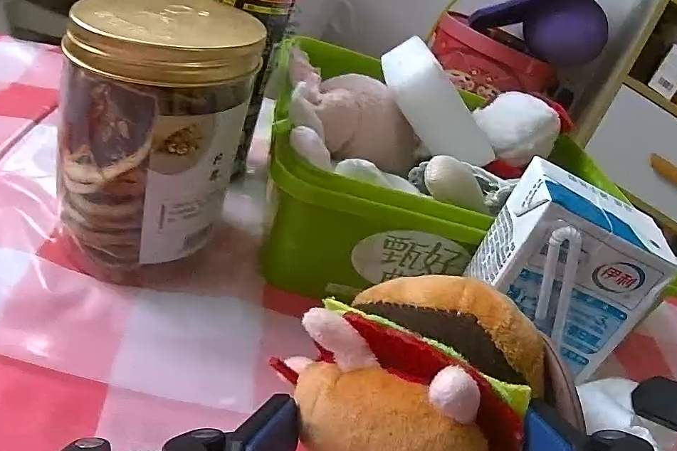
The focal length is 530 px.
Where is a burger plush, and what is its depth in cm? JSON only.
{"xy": [423, 379], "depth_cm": 13.6}
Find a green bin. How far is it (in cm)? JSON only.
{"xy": [341, 235], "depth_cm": 22.2}
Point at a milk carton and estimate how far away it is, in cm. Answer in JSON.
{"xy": [558, 232], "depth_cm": 17.9}
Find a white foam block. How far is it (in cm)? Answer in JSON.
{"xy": [428, 97], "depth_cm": 27.3}
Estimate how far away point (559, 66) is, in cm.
97.0
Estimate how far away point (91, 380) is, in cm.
16.5
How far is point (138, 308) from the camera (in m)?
0.198
